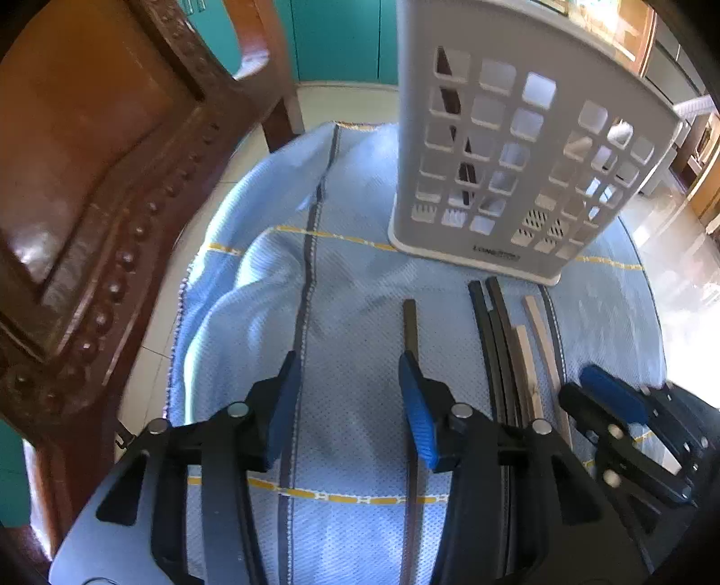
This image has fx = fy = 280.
What distance is the lone dark chopstick at 409,328 from the camera at? [millimetres]
~158 mm

What distance is pixel 432,249 from the camera at? [millimetres]
~178 mm

What distance is pixel 343,169 from the camera at? [millimetres]
~216 mm

What distance is pixel 170,128 from the camera at? [millimetres]
~99 mm

What distance is pixel 335,77 from the camera at? [millimetres]
~1101 mm

What distance is pixel 459,429 from the camera at? [millimetres]
~70 mm

Estimate how far from the lens pixel 153,217 is. [millimetres]
~99 mm

